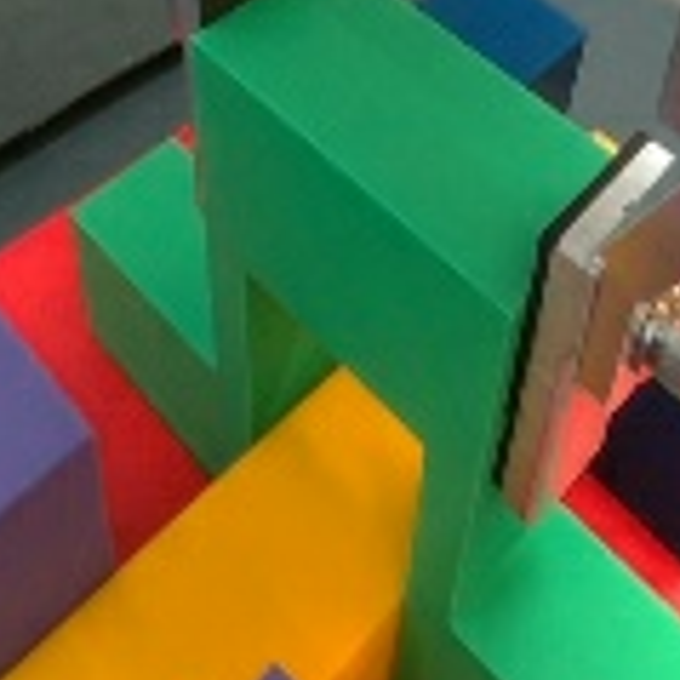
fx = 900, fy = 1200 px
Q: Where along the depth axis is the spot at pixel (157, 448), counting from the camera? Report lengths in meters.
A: 0.204 m.
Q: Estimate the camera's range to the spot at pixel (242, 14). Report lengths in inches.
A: I'd estimate 5.7 in.
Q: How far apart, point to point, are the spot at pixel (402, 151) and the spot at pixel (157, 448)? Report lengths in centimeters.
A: roughly 10.0 cm
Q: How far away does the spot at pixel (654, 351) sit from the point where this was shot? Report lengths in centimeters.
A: Roughly 11.0 cm.
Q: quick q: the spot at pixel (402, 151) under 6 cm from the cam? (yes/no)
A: no
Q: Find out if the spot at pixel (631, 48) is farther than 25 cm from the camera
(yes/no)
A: yes
